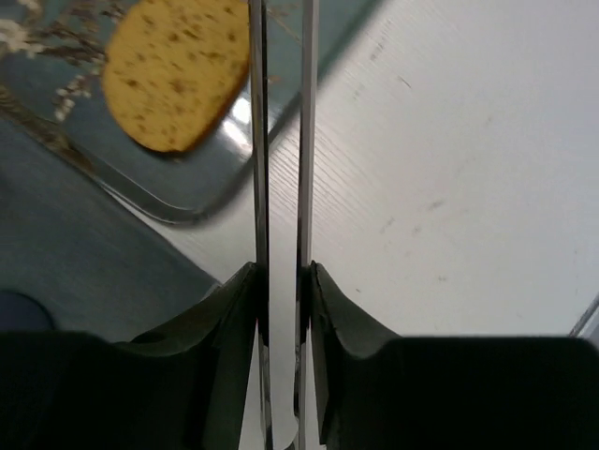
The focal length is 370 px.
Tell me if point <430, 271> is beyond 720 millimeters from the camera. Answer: no
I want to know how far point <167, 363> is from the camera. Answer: approximately 48 millimeters
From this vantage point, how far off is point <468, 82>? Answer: approximately 287 millimeters
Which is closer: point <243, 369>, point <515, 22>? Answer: point <243, 369>
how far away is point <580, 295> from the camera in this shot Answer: approximately 312 millimeters
